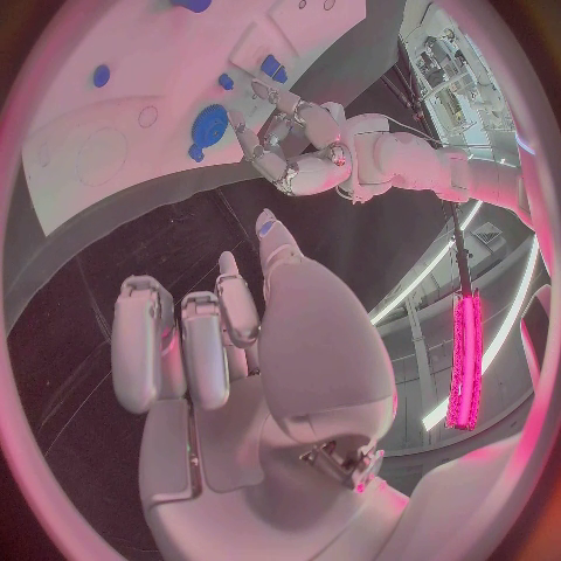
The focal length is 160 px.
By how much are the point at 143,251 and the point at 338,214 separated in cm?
100.7

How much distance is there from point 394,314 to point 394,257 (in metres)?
2.065

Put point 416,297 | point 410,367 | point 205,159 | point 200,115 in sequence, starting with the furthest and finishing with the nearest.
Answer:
point 416,297 → point 410,367 → point 205,159 → point 200,115

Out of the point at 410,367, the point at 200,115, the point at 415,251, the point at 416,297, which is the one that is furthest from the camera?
the point at 416,297

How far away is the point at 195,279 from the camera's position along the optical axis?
720 mm

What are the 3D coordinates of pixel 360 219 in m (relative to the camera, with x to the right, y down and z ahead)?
(0.494, -0.281, 0.811)

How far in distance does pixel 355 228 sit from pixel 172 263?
99.4 centimetres

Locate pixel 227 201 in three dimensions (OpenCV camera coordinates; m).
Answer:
(-0.301, -0.395, 0.926)

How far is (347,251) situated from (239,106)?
89.7 centimetres

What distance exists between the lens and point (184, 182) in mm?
256

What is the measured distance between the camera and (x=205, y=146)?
0.199m

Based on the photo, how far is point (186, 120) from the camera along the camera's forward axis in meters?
0.153

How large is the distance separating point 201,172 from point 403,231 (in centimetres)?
106.3

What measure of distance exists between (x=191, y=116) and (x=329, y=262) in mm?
949

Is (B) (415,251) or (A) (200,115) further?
(B) (415,251)

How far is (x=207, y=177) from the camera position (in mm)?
305

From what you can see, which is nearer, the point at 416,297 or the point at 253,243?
the point at 253,243

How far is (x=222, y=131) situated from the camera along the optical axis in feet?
0.653

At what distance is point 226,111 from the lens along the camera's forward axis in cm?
18.0

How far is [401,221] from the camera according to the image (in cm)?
74.2

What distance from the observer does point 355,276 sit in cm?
99.0

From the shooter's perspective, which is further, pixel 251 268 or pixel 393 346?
pixel 393 346

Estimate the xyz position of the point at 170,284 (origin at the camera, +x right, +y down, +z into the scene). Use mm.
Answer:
(-477, 17, 628)
